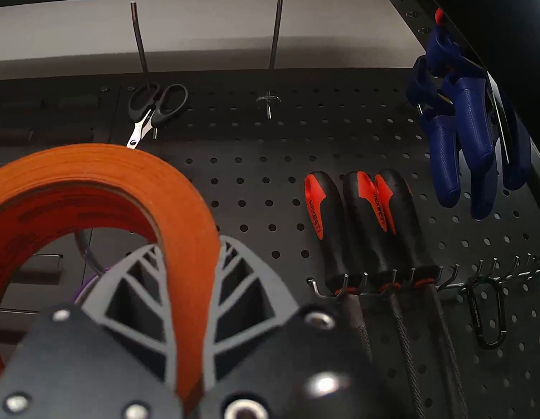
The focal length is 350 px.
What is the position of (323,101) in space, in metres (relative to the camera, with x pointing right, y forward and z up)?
(0.067, 0.413, 0.125)

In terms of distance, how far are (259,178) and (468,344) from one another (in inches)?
8.92

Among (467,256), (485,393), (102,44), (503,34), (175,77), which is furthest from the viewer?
(102,44)

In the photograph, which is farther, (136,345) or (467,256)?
(467,256)

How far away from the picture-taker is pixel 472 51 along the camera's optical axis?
298 millimetres

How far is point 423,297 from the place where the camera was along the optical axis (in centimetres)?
29.8

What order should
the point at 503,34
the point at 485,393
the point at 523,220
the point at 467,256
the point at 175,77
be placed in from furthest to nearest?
1. the point at 175,77
2. the point at 523,220
3. the point at 467,256
4. the point at 485,393
5. the point at 503,34

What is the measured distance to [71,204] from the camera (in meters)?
0.136

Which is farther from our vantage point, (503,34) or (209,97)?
(209,97)

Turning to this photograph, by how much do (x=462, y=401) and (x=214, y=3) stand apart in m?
0.775

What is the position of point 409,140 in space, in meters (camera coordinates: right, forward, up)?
(0.155, 0.398, 0.073)

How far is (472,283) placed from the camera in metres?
0.311

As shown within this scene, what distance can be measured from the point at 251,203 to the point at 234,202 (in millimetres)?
16

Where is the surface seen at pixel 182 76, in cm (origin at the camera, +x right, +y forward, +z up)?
(-10.6, 41.5, 16.7)

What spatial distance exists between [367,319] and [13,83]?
18.96 inches

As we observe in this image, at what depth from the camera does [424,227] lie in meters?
0.346

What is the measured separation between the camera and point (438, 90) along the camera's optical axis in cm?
35.5

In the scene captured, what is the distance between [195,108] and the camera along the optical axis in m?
0.388

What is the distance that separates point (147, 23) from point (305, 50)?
32.9 cm

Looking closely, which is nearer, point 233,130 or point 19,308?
point 19,308

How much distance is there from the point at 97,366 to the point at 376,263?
0.253m

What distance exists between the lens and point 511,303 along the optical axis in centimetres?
31.8

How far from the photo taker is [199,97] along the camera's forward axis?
0.397 metres
